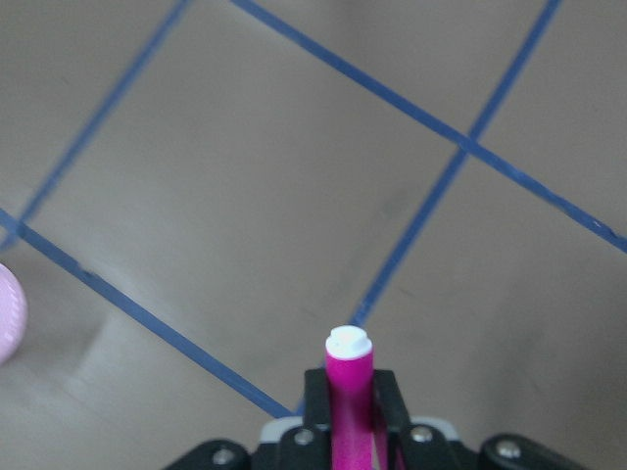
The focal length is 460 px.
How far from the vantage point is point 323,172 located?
1.152 ft

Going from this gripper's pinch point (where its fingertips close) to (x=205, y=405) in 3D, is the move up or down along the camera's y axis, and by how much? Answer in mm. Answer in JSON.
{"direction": "down", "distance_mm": 65}

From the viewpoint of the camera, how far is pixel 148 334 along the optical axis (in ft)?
1.101

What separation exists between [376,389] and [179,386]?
230 mm

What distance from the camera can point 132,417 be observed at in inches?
12.89

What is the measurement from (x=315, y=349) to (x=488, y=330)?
126mm

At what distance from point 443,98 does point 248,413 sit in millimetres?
280

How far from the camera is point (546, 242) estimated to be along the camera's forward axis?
0.341m

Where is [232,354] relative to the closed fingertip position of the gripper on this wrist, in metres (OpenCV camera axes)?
(-0.072, 0.030, 0.173)

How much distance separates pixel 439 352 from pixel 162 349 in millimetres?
202

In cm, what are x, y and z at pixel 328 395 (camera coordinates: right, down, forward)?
(0.4, 4.9, 13.9)

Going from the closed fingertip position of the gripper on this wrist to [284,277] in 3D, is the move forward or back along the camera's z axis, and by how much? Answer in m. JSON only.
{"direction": "forward", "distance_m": 0.180}

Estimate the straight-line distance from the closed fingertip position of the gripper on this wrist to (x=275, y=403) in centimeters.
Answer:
18.4

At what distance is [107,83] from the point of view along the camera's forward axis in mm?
365

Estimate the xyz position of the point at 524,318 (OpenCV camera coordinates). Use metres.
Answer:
(0.153, 0.061, 0.333)

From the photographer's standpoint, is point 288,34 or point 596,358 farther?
point 288,34

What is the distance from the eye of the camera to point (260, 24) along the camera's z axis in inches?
14.54

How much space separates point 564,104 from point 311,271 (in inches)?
9.35

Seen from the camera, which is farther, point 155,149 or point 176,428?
point 155,149

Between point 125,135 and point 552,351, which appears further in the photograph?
point 125,135

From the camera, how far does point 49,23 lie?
0.373 metres

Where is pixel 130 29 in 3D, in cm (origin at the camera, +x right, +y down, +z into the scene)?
(-15.1, -16.8, 37.1)

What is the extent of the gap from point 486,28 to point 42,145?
1.198 ft

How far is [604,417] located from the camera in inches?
12.68

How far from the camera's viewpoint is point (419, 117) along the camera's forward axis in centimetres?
35.6
